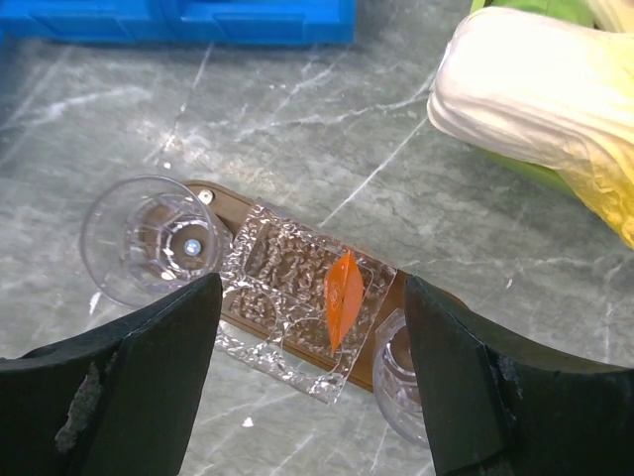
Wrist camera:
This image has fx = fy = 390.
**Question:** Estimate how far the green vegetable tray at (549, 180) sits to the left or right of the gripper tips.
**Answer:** 17.4 centimetres right

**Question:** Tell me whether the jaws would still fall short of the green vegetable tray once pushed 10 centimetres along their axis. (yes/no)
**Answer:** yes

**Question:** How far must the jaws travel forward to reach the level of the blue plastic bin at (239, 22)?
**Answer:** about 25.0 centimetres

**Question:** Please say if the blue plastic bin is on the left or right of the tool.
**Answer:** left

